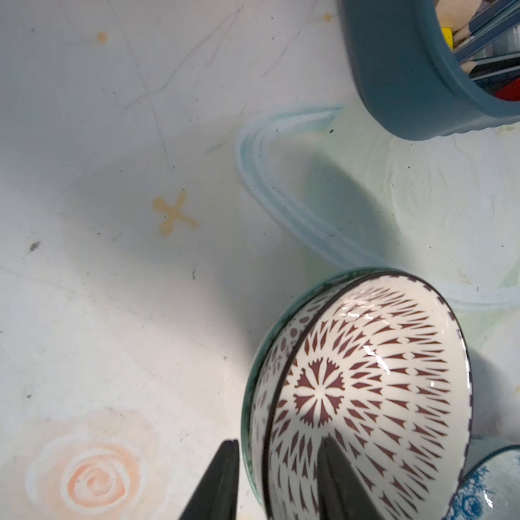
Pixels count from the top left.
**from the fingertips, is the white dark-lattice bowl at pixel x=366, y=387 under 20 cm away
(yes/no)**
yes

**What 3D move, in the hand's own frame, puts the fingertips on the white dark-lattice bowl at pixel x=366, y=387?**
right 5.1 cm, down 4.1 cm and forward 6.1 cm

